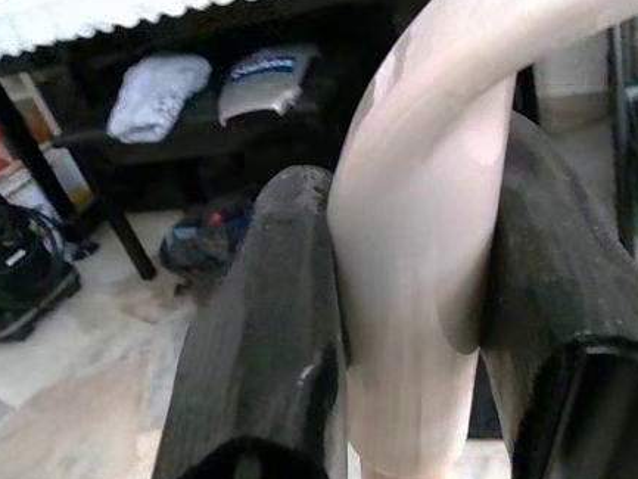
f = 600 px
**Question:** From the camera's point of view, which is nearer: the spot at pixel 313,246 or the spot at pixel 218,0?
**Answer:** The spot at pixel 313,246 sits closer.

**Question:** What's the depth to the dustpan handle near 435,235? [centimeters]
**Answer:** Depth: 6.6 cm.

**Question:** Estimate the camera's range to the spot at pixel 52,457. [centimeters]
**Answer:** Close to 116.3 cm.

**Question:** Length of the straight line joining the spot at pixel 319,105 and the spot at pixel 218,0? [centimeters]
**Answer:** ~26.9 cm

